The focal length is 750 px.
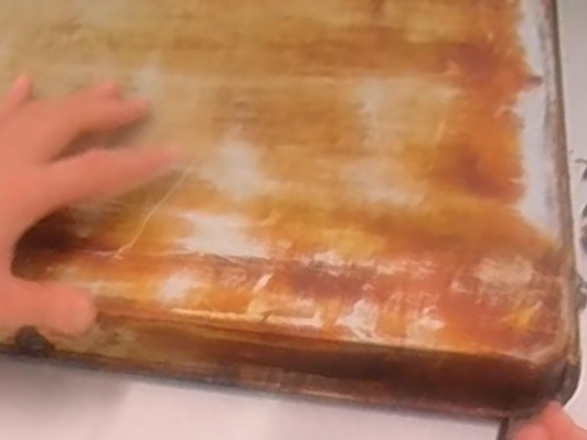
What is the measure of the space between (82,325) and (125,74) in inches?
6.91

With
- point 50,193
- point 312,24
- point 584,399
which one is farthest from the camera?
point 312,24

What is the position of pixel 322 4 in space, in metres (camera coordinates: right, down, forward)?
(0.014, -0.132, 0.500)

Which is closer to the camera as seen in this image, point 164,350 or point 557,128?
point 164,350

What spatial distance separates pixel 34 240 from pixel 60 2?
18.4 cm

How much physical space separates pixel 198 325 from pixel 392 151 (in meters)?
0.148

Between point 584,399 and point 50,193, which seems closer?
point 50,193

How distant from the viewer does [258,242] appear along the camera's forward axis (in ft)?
1.346

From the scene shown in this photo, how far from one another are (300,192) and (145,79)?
123 millimetres

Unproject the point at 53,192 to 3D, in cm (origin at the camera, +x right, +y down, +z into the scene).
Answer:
(-12.7, -1.5, 38.4)

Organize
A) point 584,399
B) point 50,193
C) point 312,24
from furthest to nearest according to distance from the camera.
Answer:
point 312,24 > point 584,399 > point 50,193

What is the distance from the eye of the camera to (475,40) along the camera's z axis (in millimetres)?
489

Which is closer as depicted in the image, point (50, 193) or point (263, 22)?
point (50, 193)

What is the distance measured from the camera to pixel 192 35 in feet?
1.592

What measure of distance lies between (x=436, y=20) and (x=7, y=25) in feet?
0.886

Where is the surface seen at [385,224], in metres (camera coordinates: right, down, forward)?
(0.046, 0.004, 0.420)

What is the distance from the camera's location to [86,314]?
0.363 metres

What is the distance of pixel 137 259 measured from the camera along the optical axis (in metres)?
0.399

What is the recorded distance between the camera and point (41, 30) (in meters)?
0.483

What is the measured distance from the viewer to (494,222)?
0.424m

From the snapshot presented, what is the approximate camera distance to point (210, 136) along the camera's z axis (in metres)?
0.443

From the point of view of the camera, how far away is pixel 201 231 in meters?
0.412

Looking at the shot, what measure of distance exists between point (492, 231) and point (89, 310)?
0.700ft
